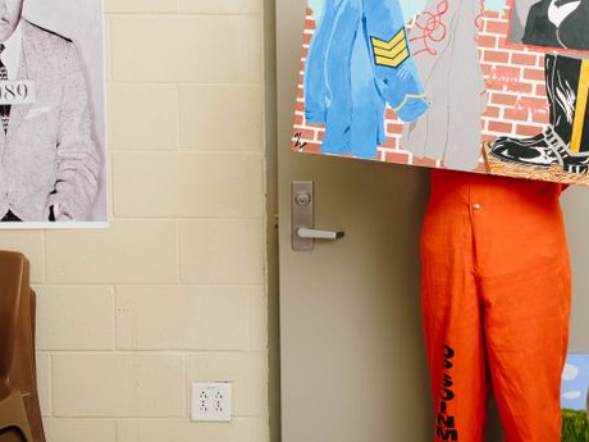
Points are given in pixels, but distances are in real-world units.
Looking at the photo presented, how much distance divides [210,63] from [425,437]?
3.97ft

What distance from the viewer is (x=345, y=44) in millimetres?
1780

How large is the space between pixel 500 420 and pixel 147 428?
1021 mm

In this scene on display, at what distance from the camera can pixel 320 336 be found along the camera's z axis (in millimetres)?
2227

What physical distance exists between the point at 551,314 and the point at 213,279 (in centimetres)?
101

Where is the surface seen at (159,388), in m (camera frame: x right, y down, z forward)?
(-0.37, 0.48, 2.43)

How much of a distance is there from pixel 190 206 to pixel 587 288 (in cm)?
115

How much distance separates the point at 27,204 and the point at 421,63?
1275 millimetres

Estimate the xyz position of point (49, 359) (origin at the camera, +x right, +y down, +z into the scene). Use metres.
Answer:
(-0.68, 0.40, 2.49)

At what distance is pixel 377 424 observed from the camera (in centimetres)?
221

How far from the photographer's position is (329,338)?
87.5 inches

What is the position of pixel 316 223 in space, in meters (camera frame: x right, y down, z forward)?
(0.07, 0.01, 2.21)

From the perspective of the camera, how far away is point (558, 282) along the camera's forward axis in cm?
180

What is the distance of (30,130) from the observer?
2.43 m

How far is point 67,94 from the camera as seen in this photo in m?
2.40

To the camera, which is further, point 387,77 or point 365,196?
point 365,196

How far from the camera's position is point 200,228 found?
237cm

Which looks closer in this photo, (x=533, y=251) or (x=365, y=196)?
(x=533, y=251)

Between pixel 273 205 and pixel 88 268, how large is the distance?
56 centimetres

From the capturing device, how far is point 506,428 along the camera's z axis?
184 centimetres
